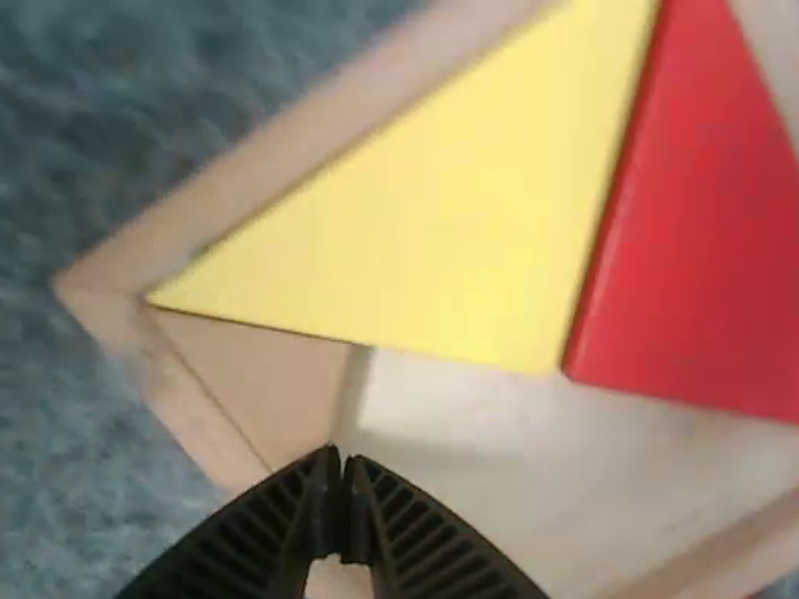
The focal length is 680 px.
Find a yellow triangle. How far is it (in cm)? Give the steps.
Location: (441, 238)
Endpoints: (387, 126), (555, 368)
Apparent size = sqrt((555 - 387)^2 + (368 - 126)^2) = 295 px
True size: about 5.1 cm
Distance from the camera = focal length * true size / apparent size = 680 * 5.1 / 295 = 11.8 cm
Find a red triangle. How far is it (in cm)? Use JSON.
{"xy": [717, 302], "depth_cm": 11.9}
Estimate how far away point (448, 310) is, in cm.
11.8
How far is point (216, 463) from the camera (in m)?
0.124
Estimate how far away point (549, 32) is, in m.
0.108
